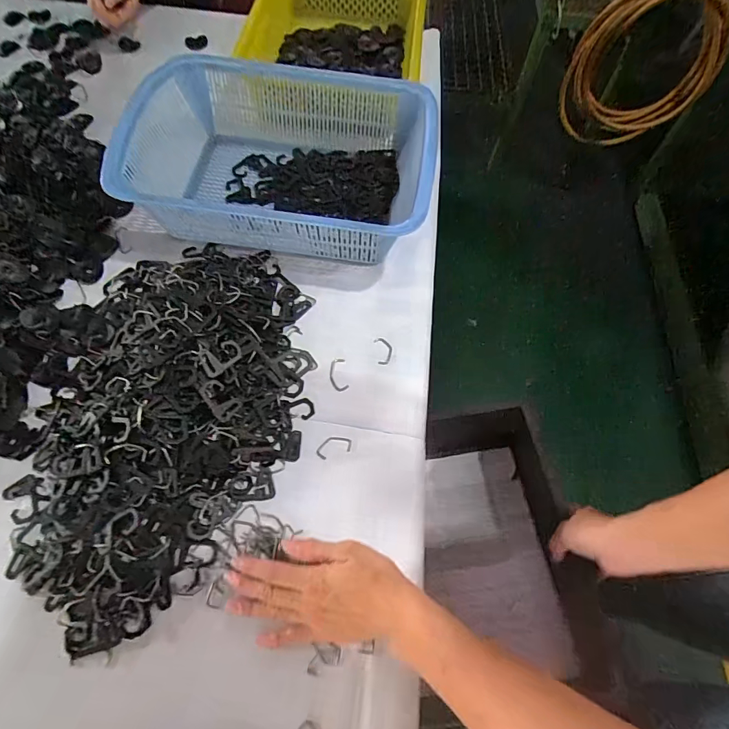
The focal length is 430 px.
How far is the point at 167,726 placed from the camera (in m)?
0.34

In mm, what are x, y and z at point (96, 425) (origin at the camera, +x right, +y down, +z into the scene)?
(-252, 57, 401)

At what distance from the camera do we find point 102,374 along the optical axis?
44.7 centimetres

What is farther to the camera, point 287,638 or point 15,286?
point 15,286

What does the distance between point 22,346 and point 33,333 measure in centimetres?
1.7

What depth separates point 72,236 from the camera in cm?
52.3

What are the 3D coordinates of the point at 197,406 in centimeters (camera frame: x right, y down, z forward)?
(-16.3, 4.1, 41.6)

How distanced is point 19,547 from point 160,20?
75.7cm

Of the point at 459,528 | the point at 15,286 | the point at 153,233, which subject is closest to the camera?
the point at 15,286

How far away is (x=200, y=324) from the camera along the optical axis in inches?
17.43

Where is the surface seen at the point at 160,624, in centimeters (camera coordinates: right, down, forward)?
(-17.6, 22.5, 37.0)

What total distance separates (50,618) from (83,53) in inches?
30.93

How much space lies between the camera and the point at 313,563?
1.190ft

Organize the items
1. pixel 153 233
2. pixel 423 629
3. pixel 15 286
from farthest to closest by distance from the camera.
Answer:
1. pixel 153 233
2. pixel 15 286
3. pixel 423 629

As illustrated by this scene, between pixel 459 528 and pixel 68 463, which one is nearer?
pixel 68 463

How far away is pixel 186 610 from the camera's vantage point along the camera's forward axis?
0.38m

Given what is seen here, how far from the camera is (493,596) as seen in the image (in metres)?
0.58

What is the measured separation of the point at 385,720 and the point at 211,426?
0.965 feet

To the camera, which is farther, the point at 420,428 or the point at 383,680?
the point at 420,428

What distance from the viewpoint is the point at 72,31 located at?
0.68 metres

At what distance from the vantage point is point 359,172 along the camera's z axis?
0.60m

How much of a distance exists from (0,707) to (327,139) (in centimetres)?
71.3

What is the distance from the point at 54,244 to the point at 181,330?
8.99 inches
